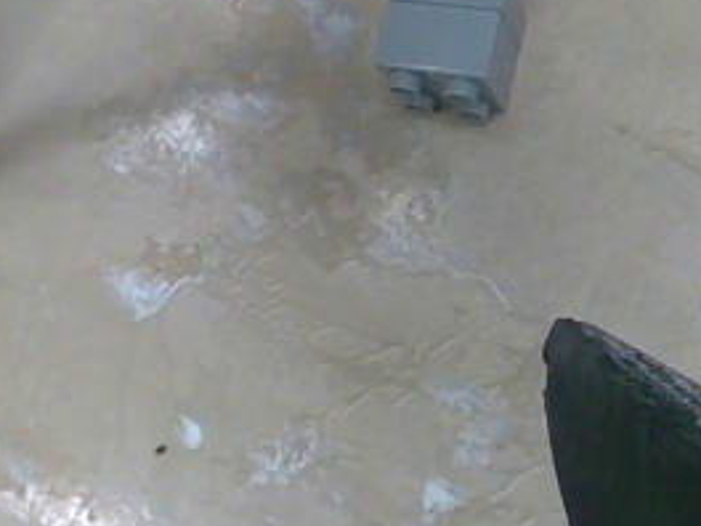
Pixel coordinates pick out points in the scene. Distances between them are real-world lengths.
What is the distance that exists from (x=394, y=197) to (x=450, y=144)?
0.073 feet

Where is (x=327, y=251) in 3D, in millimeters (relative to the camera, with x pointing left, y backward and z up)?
(8, -345, 4)

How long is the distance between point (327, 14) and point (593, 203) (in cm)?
10.1

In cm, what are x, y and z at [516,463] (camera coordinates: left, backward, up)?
(-4.4, -31.9, -5.4)

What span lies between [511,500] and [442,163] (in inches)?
3.80

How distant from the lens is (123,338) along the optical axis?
36.0 cm

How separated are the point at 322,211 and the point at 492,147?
5.4 cm

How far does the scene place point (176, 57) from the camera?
1.221 feet

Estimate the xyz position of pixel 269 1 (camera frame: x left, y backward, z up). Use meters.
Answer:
(0.027, -0.366, 0.084)

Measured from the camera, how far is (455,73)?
0.31 m

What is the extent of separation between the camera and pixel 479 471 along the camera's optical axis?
0.32 m

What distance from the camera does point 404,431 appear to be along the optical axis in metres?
0.33

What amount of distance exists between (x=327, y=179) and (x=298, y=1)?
0.06 metres

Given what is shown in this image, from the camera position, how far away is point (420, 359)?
33.1cm

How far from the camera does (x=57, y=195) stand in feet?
1.24

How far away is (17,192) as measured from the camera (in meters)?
0.38

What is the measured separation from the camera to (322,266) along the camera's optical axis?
0.34 m
